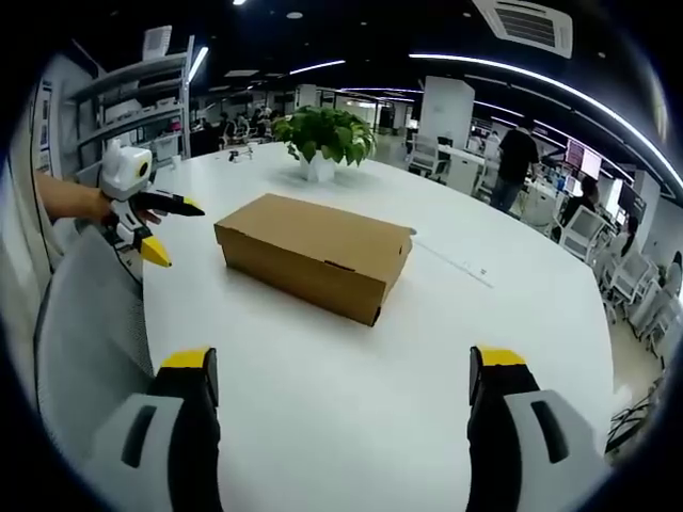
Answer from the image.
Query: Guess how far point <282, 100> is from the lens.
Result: 5603 millimetres
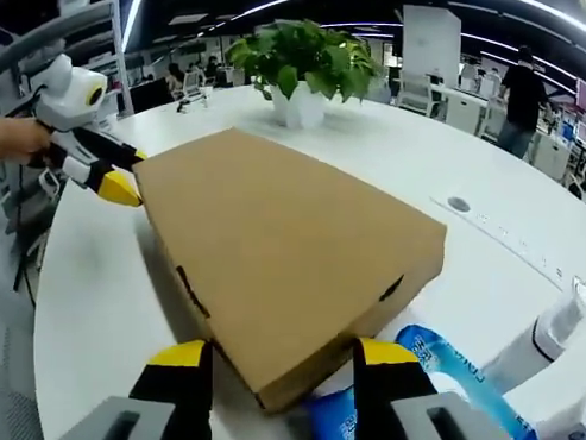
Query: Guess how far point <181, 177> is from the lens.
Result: 209 millimetres
